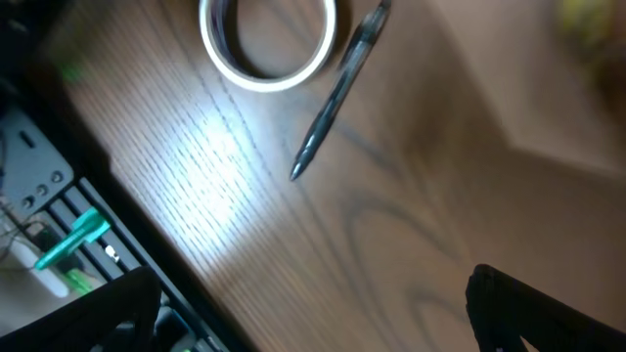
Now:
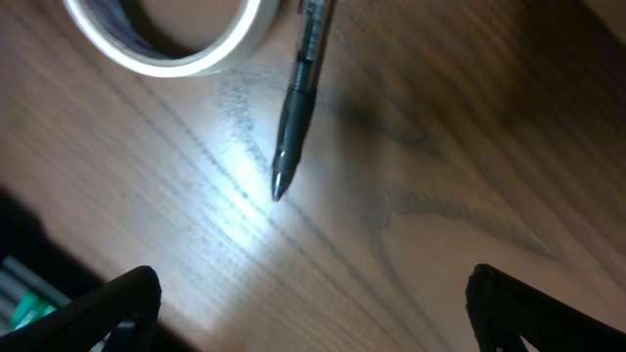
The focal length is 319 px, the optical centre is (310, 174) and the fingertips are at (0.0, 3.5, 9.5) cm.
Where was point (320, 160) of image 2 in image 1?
[325, 162]
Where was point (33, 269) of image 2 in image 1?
[96, 192]
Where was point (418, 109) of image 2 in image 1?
[392, 144]
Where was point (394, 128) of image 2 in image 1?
[376, 153]
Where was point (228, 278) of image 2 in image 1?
[238, 229]
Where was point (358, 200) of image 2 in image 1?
[343, 193]
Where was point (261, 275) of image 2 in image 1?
[265, 231]
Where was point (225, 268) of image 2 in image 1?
[239, 221]
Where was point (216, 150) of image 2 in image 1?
[259, 139]
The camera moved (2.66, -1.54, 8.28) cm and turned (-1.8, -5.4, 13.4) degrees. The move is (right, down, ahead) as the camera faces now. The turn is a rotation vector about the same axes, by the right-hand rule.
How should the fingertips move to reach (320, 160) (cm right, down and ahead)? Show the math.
In image 1: (325, 162)
Lens distortion: small
Without the rotation = (325, 162) rotated by (1.8, 5.4, -13.4) degrees = (351, 145)
Disparity in x = 351 - 320 = 31 px
Pixels from centre = 351 - 310 = 41 px
Depth = (focal length * move right - pixels from centre * move ahead) / disparity = (319 * 2.66 - 41 * 8.28) / 31 = (848.54 - 339.48) / 31 = 509.06 / 31 = 16.4 cm
Right of the camera = (x - centre x) * depth / focal length = (320 - 310) * 16.4 / 319 = 0.5 cm
Down from the camera = (y - centre y) * depth / focal length = (160 - 174) * 16.4 / 319 = -0.7 cm
Offset = (right, down, depth) - fingertips = (0.5, -0.7, 16.4) - (0.0, 3.5, 9.5) = (0.5, -4.2, 6.9) cm
Between the fingers? no
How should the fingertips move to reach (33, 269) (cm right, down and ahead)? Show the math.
In image 1: (96, 192)
Lens distortion: small
Without the rotation = (96, 192) rotated by (1.8, 5.4, -13.4) degrees = (146, 224)
Disparity in x = 146 - 33 = 113 px
Pixels from centre = 146 - 310 = -164 px
Depth = (focal length * move right - pixels from centre * move ahead) / disparity = (319 * 2.66 - (-164) * 8.28) / 113 = (848.54 - (-1357.92)) / 113 = 2206.46 / 113 = 19.5 cm
Right of the camera: about -17.1 cm
Down from the camera: about 5.9 cm
Offset = (right, down, depth) - fingertips = (-17.1, 5.9, 19.5) - (0.0, 3.5, 9.5) = (-17.1, 2.4, 10.0) cm
Between the fingers? no
